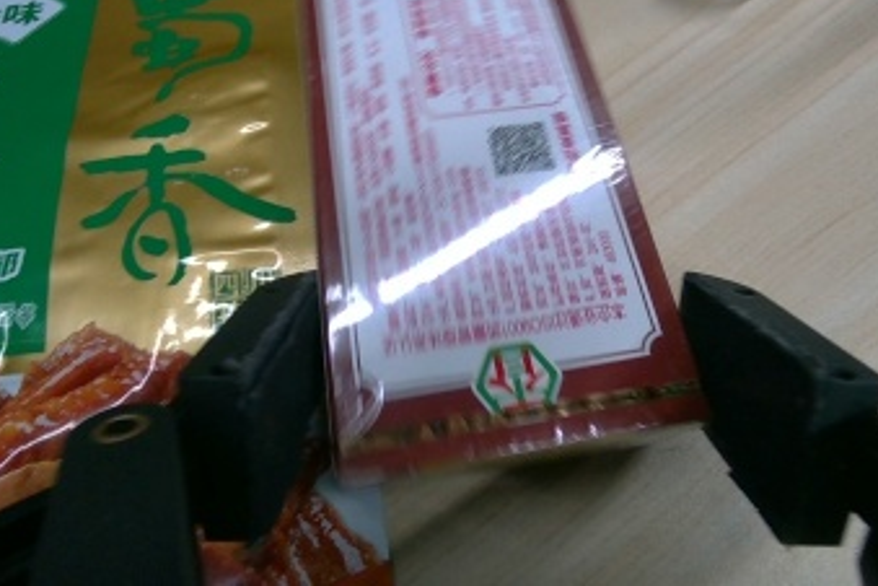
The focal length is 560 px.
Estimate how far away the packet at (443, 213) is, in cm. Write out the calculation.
Actual size ≈ 5.9 cm
Endpoints: (319, 225), (636, 197)
Apparent size = √((636 - 319)² + (225 - 197)²) = 318 px
Depth = focal length × actual size / apparent size = 560 × 5.9 / 318 = 10.4 cm
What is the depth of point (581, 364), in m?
0.096
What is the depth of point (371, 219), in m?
0.105
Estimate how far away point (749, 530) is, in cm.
10.5
